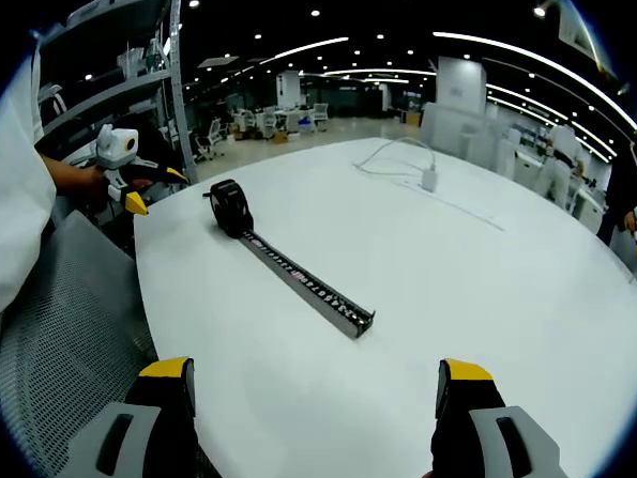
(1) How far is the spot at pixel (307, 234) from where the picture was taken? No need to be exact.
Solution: 35 centimeters
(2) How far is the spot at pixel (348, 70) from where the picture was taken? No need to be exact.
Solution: 437 centimeters
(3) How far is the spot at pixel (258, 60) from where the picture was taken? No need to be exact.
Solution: 362 centimeters
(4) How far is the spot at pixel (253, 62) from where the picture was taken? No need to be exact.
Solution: 370 centimeters
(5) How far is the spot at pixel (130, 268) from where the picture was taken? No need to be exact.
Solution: 29 centimeters
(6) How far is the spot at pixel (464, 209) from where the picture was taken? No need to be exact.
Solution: 43 centimeters
